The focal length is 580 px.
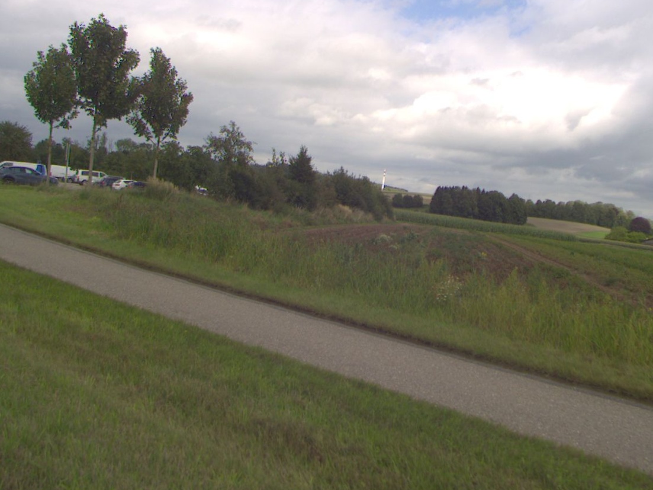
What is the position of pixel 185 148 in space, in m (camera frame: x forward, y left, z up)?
(55.14, 13.01, 8.67)

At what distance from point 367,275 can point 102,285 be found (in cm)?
452

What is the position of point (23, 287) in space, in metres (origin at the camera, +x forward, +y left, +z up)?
(8.28, 4.07, -0.54)

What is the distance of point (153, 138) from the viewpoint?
31.4m

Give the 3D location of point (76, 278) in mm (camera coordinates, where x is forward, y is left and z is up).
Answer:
(9962, 4063, -509)

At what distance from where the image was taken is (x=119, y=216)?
1852 centimetres

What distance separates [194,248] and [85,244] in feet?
8.76

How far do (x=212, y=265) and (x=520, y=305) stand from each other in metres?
6.82

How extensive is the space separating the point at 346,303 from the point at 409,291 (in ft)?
3.80

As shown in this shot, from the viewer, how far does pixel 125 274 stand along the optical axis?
11.1m

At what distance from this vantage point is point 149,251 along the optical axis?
45.6 feet

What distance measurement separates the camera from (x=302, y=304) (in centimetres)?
963

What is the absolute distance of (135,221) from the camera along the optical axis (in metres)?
15.9

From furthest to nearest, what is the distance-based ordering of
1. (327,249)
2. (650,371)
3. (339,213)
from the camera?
(339,213) → (327,249) → (650,371)

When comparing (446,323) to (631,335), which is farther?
(446,323)

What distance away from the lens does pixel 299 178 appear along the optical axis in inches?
2199

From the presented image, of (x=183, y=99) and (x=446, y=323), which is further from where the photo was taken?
(x=183, y=99)

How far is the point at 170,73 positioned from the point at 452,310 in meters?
25.8

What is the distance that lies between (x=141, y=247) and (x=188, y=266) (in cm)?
281

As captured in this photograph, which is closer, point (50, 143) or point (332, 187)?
point (50, 143)

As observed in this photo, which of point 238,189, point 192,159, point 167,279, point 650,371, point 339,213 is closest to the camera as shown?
point 650,371

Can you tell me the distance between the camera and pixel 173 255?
13611 mm

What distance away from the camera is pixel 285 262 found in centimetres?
1241
